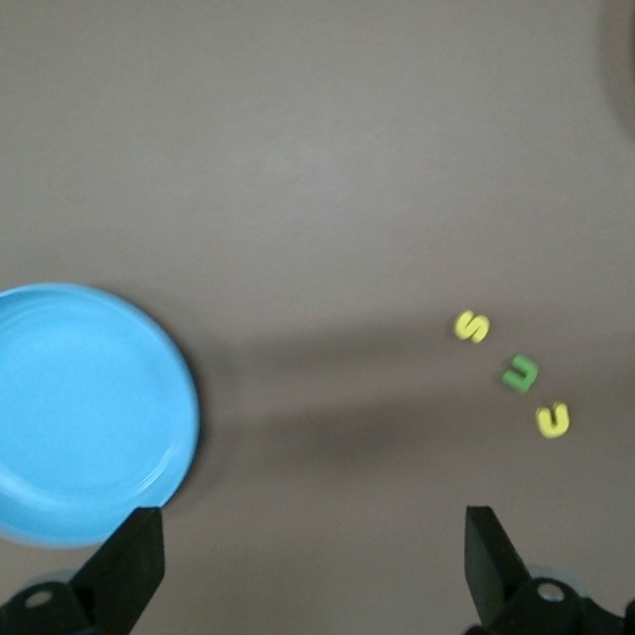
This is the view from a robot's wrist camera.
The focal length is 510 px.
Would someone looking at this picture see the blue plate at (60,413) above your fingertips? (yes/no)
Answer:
Yes.
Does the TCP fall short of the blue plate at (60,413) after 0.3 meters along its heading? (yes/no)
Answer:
no
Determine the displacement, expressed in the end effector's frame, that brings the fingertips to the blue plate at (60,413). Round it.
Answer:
Go 0.21 meters left, 0.03 meters down and 0.23 meters forward.
